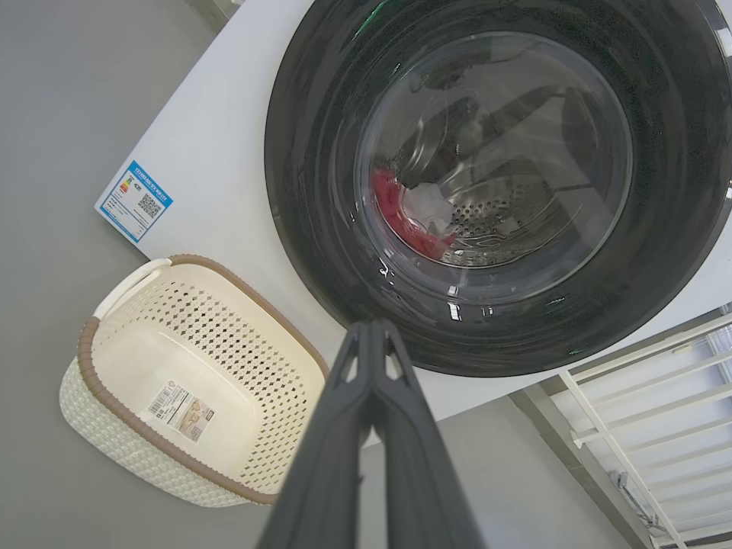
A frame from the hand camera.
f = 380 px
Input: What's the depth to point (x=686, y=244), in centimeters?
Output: 34.1
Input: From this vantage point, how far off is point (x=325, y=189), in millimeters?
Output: 395
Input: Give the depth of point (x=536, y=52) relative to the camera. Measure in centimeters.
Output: 32.4
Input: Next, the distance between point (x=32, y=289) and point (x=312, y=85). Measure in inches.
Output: 15.4
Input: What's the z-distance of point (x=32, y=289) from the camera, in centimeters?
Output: 42.5
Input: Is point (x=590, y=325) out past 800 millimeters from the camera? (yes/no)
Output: no
